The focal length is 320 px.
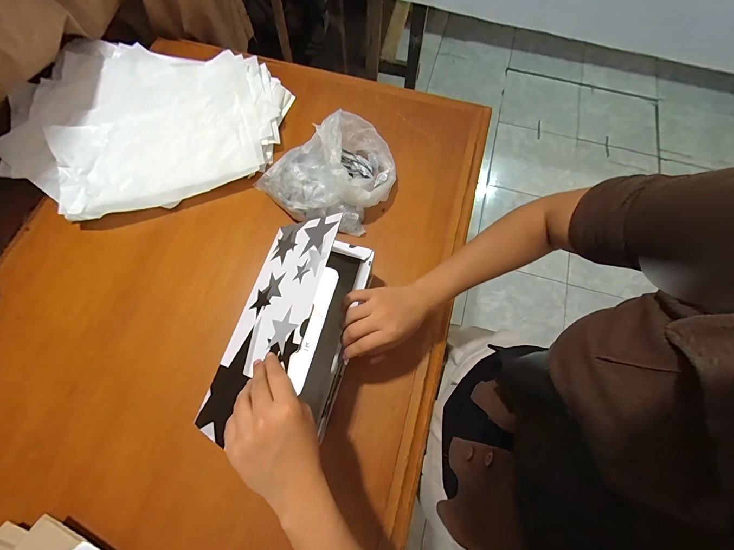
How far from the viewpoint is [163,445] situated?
472 mm

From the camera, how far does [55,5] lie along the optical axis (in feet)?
1.763

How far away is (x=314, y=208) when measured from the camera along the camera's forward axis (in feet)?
1.754

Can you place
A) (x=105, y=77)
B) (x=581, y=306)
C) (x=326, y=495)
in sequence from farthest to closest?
(x=581, y=306), (x=105, y=77), (x=326, y=495)

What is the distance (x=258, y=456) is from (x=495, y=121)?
1.729 m

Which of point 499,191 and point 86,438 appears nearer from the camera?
point 86,438

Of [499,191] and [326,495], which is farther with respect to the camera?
[499,191]

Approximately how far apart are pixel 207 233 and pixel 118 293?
17.5 cm

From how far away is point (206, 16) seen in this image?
2.332ft

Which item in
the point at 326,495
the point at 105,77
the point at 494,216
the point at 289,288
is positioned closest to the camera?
the point at 326,495

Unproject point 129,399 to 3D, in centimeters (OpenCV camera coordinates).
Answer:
(-36.1, 19.0, 48.5)

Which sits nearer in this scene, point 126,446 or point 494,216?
point 126,446

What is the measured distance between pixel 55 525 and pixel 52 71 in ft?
2.586

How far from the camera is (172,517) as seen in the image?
0.438 metres

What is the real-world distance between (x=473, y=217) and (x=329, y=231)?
3.895 ft

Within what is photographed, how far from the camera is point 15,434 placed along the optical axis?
45.4 cm

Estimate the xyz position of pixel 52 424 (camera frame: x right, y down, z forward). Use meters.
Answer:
(-0.457, 0.217, 0.463)

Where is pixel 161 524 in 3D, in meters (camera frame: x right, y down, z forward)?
(-0.279, 0.339, 0.433)

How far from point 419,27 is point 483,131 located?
2.946 ft

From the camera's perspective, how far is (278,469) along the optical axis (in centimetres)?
27.4

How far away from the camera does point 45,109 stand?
0.612 metres

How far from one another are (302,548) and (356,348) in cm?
19.0

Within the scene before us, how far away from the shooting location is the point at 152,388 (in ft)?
1.625
